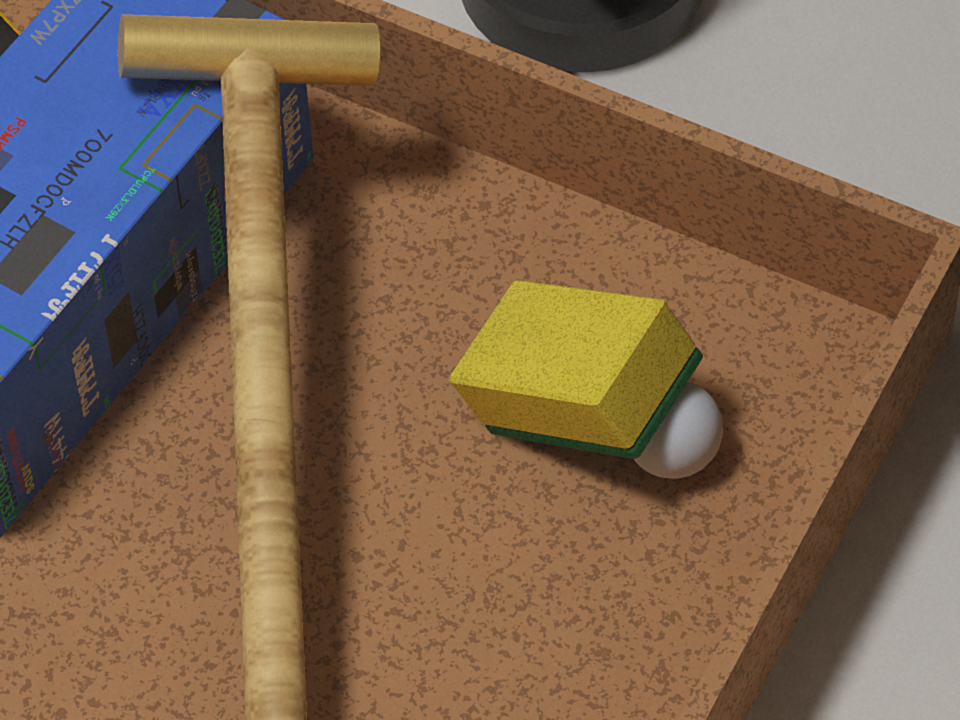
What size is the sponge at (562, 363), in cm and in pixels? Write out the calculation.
Real size ≈ 9.8 cm
Edge pixels: (469, 347), (684, 385)
Apparent size = √((684 − 469)² + (385 − 347)²) = 218 px
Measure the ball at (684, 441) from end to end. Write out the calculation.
Real size ≈ 3.9 cm
Edge pixels: (661, 476), (713, 400)
Apparent size = √((713 − 661)² + (476 − 400)²) = 92 px
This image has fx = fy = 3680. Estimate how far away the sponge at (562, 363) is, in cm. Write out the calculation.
Depth = focal length × real size / apparent size = 3680 × 9.8 / 218 = 165.4 cm
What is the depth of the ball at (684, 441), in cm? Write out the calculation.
Depth = focal length × real size / apparent size = 3680 × 3.9 / 92 = 156.0 cm
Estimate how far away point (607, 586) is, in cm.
155.9
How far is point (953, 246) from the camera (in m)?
1.56
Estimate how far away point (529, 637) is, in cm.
154.6
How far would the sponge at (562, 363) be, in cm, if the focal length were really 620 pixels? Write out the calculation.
Depth = focal length × real size / apparent size = 620 × 9.8 / 218 = 27.9 cm
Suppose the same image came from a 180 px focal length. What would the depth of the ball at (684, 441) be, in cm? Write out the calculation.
Depth = focal length × real size / apparent size = 180 × 3.9 / 92 = 7.6 cm
